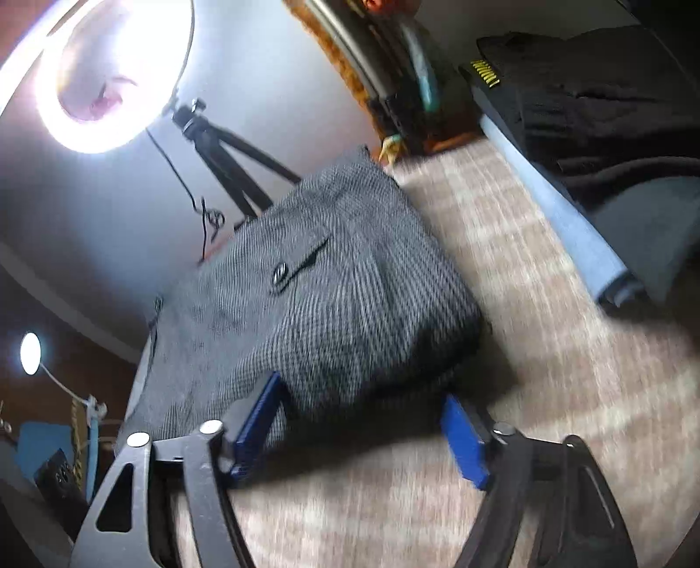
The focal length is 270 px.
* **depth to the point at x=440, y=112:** 18 centimetres
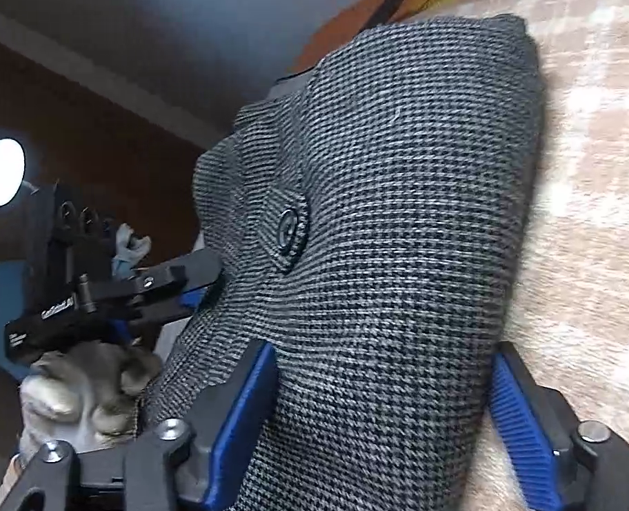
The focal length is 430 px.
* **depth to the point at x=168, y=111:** 144 centimetres
